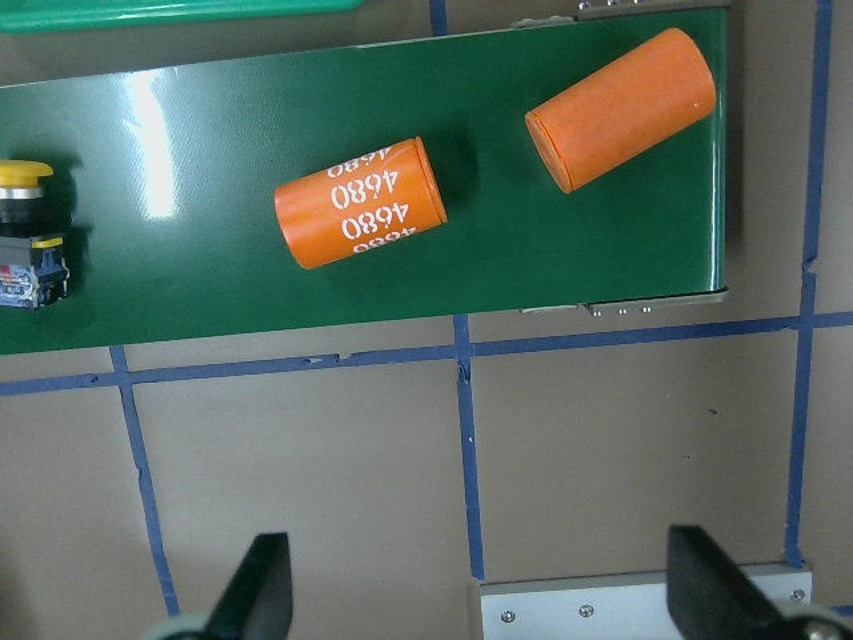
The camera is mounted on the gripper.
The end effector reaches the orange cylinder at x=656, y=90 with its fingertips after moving 0.099 meters right, 0.154 meters up and 0.162 meters forward.
